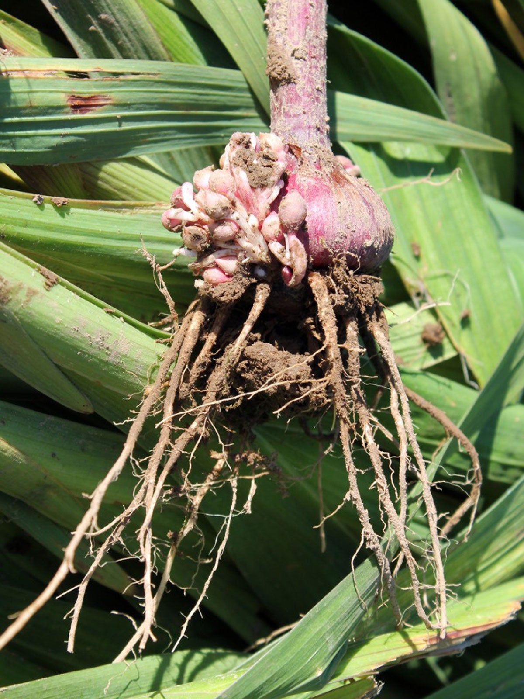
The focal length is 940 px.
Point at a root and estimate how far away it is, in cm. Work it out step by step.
Location: (344, 431)
Opposite edges: (314, 272), (398, 624)
Apparent size = sqrt((398 - 314)^2 + (624 - 272)^2) = 362 px
True size ≈ 11.3 cm
Distance from the camera = focal length * true size / apparent size = 940 * 11.3 / 362 = 29.3 cm
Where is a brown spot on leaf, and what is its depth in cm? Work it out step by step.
Location: (87, 103)
Opposite edges: (68, 104), (112, 100)
Apparent size = sqrt((112 - 68)^2 + (104 - 100)^2) = 44 px
True size ≈ 1.5 cm
Distance from the camera = focal length * true size / apparent size = 940 * 1.5 / 44 = 32.0 cm
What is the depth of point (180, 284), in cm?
32.3
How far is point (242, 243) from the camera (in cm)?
28.7
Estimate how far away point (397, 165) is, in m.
0.377
